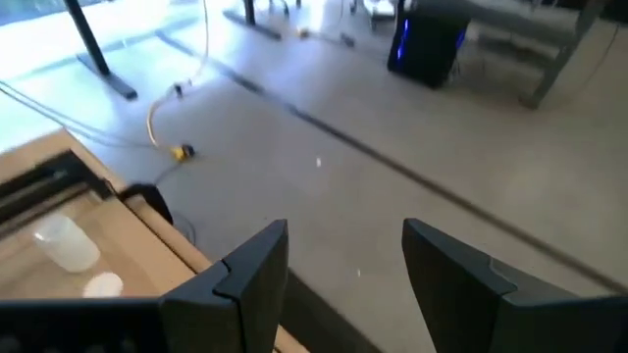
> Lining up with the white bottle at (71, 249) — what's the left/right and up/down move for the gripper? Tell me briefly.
25.4 centimeters left and 11.8 centimeters down.
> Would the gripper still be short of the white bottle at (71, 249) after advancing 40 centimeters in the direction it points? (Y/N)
N
